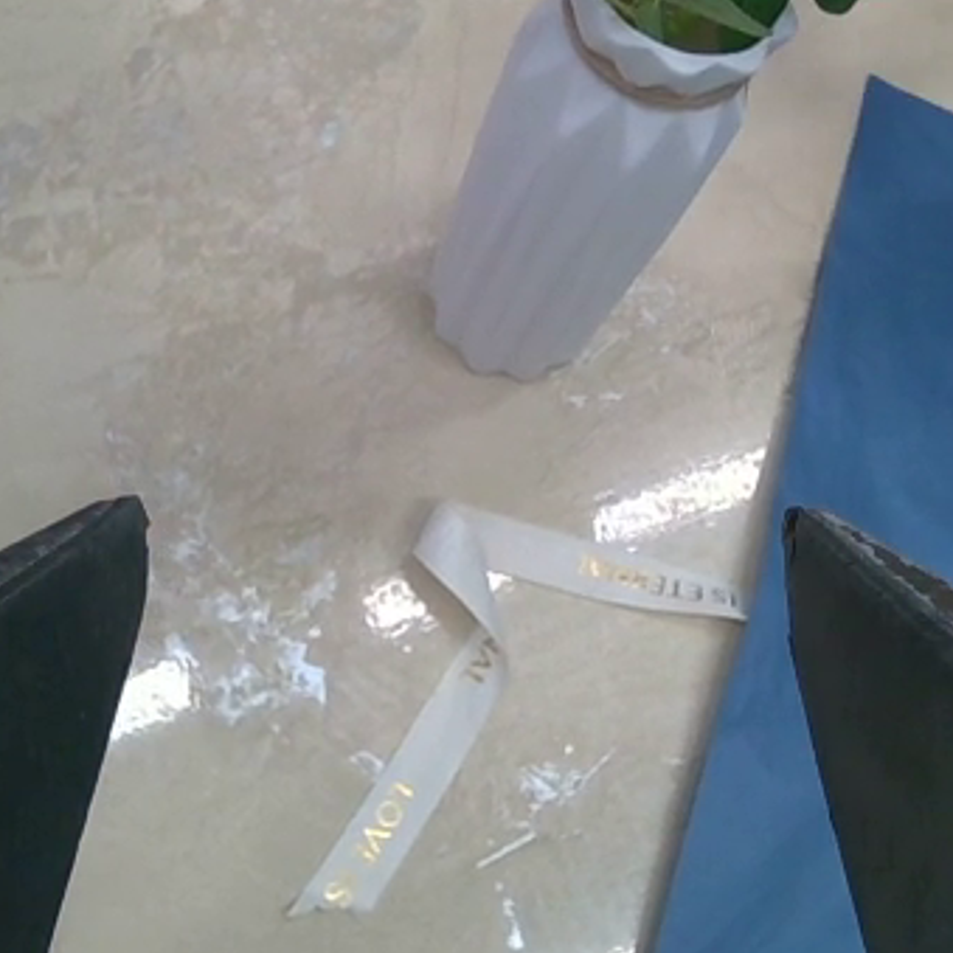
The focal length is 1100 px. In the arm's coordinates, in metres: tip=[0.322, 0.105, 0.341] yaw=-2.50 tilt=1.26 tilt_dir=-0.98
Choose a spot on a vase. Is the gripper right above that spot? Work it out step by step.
Vase: pixel (605, 130)
Going straight down, the gripper lands at: (350, 725)
Gap right in the picture ≈ 0.056 m
Gap up in the picture ≈ 0.153 m
Picture right, in the arm's axes = (cos(yaw), sin(yaw)) = (cos(-2.50), sin(-2.50)) = (-0.801, -0.598)
Picture up, in the arm's axes = (-sin(yaw), cos(yaw)) = (0.598, -0.801)
Move = gap right * picture right + gap up * picture up = 0.056 * (-0.801, -0.598) + 0.153 * (0.598, -0.801) = (0.047, -0.156) m
New position = tip + move = (0.322, 0.105) + (0.047, -0.156) = (0.369, -0.051) m
Length of the move = sqrt(0.047^2 + (-0.156)^2) = 0.163 m
Lined up (within 0.02 m)? 0.163 >= 0.02, so no
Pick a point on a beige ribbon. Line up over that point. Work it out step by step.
Beige ribbon: pixel (462, 549)
Going straight down, the gripper lands at: (350, 725)
Gap right in the picture ≈ 0.041 m
Gap up in the picture ≈ 0.069 m
Picture right, in the arm's axes = (cos(yaw), sin(yaw)) = (cos(-2.50), sin(-2.50)) = (-0.801, -0.598)
Picture up, in the arm's axes = (-sin(yaw), cos(yaw)) = (0.598, -0.801)
Move = gap right * picture right + gap up * picture up = 0.041 * (-0.801, -0.598) + 0.069 * (0.598, -0.801) = (0.008, -0.080) m
New position = tip + move = (0.322, 0.105) + (0.008, -0.080) = (0.330, 0.025) m
Length of the move = sqrt(0.008^2 + (-0.080)^2) = 0.080 m
Lined up to begin with (within 0.02 m)? 0.080 >= 0.02, so no
